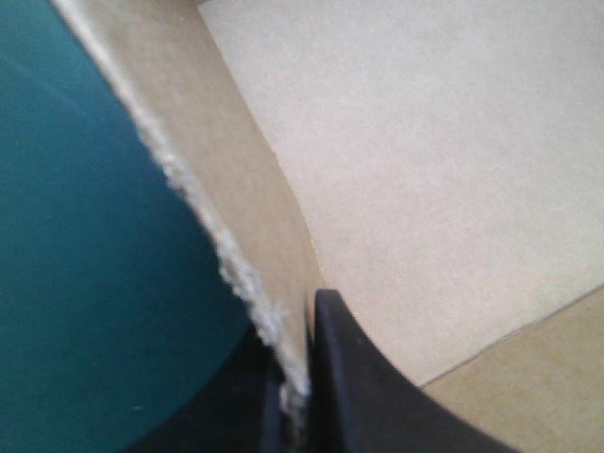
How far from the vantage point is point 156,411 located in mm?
187

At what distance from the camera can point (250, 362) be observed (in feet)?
0.273

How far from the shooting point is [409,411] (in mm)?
67

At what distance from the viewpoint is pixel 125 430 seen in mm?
185

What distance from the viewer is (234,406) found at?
0.070m

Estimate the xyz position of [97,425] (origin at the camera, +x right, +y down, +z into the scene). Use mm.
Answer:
(-78, 86, 183)

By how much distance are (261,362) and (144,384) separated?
0.124m

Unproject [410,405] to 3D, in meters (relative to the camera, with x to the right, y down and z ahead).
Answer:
(0.016, 0.030, 0.069)

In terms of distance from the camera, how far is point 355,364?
0.082 metres

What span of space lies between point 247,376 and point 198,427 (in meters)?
0.016

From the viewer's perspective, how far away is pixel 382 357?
0.085 metres

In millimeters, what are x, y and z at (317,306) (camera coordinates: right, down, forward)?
(4, 23, 106)

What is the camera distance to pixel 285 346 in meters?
0.077

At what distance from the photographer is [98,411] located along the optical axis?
183 mm
